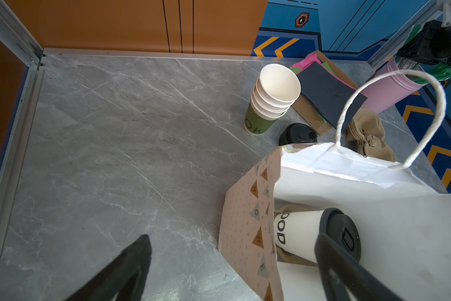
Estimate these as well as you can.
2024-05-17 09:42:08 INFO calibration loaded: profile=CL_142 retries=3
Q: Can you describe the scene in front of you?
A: A grey marbled surface fills much of the view, with an open paper bag with a white handle at the lower right. Paper cups, a dark flat item and a pink container sit towards the upper right. Orange and blue panels run along the back.
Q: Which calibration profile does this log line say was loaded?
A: Profile CL_142
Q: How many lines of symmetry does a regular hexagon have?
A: A regular hexagon has six lines of symmetry.
Q: What's the approach-axis offset to the takeout coffee at x=299, y=232 from the fingertips in centimeters? A rough figure will do. Leave out the unit.
A: 13
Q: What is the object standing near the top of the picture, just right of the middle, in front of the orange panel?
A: It is a stack of paper cups.
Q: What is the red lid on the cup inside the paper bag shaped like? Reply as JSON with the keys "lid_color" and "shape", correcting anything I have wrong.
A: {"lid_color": "black, not red", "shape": "round"}
